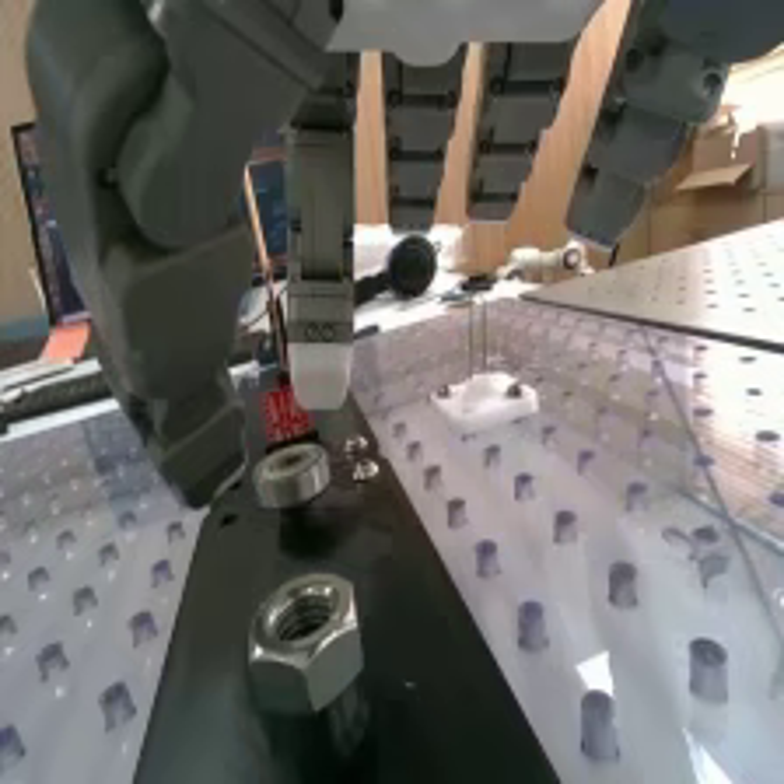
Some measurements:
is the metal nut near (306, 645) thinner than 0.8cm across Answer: no
